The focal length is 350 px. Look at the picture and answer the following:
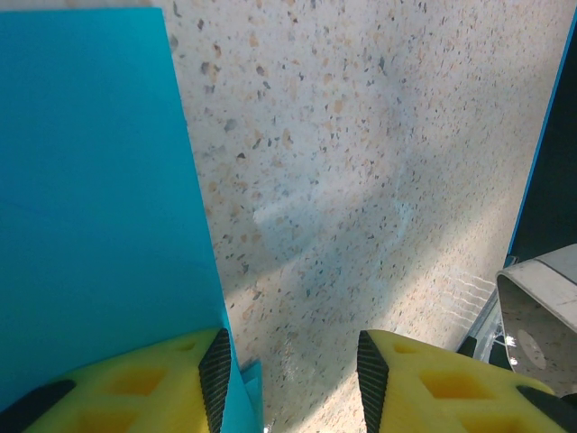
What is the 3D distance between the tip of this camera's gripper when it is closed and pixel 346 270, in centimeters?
5.5

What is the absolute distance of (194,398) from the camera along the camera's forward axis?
65 millimetres

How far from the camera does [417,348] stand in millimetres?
76

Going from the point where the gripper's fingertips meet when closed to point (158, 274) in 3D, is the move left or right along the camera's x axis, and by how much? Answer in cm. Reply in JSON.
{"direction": "left", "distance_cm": 2.9}

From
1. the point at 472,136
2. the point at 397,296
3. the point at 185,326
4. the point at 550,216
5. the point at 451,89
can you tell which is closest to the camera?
the point at 185,326

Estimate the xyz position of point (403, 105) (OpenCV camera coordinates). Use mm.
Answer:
(46, -44, 140)

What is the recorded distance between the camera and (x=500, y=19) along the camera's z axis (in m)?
0.200

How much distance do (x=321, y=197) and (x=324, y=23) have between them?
0.050m

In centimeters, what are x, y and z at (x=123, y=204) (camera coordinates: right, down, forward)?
(-3.0, -0.2, 6.4)

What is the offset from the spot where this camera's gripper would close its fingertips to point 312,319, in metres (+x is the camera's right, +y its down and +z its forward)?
(0.008, 0.005, 0.040)

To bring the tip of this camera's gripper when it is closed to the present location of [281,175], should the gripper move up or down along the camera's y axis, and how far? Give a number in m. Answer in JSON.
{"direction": "up", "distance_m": 0.046}

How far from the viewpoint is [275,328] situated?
0.116 meters

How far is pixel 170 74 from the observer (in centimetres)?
6.5

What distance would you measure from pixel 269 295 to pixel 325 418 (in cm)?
9.6

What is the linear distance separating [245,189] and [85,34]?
4.7 cm

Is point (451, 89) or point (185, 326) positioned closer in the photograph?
point (185, 326)

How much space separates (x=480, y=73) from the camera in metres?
0.199

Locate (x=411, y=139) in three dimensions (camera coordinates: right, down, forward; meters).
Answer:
(0.054, -0.034, 0.154)

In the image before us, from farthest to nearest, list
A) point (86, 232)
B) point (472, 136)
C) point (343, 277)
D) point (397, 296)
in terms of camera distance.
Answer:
point (472, 136) > point (397, 296) > point (343, 277) > point (86, 232)

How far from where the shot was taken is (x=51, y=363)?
6.1 centimetres

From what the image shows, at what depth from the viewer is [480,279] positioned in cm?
37.8

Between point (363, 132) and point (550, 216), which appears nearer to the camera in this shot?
point (363, 132)

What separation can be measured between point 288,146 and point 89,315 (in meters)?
0.062

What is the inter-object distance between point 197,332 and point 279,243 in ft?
0.114

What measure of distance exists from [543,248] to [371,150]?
0.536m

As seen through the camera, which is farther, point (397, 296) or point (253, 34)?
point (397, 296)

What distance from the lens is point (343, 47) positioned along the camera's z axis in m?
0.103
